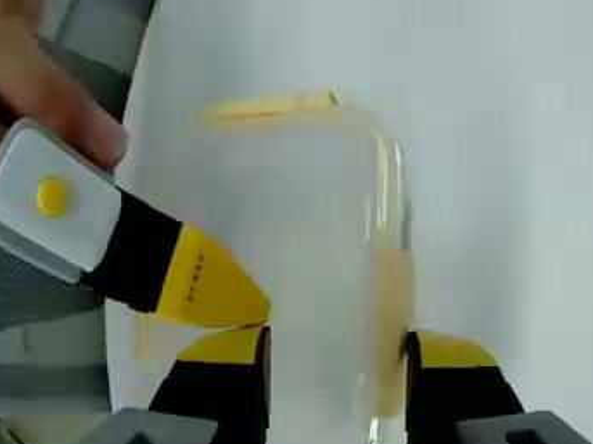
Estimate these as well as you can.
- Camera-to-pixel 201,54 range?
- 25.5 centimetres.
- distance from camera to pixel 204,35?
- 25.6 centimetres.
- depth of pixel 469,38
- 18.4 centimetres.
- Which of the two, pixel 59,83 or pixel 137,85, is further from the camera?
- Pixel 137,85.
- Give me the depth of pixel 303,159.
- 21.5 centimetres.
- Depth reading at pixel 592,102?
- 15.4 centimetres.
- how far is it pixel 469,38 to pixel 204,35
- 19.7 centimetres.
